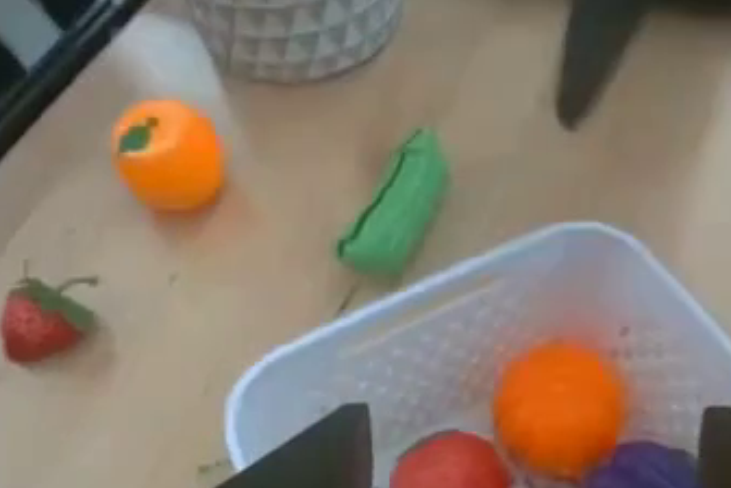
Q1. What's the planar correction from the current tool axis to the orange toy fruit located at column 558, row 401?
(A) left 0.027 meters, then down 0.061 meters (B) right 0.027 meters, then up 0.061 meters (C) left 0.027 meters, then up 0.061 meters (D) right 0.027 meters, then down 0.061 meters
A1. (D)

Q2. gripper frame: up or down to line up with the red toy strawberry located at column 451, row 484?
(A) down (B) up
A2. (A)

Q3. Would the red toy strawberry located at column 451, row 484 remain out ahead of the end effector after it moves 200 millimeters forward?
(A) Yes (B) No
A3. (B)

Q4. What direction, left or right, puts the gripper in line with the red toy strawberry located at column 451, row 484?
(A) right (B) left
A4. (B)

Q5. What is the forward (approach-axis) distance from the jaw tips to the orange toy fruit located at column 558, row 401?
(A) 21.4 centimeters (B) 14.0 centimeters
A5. (B)

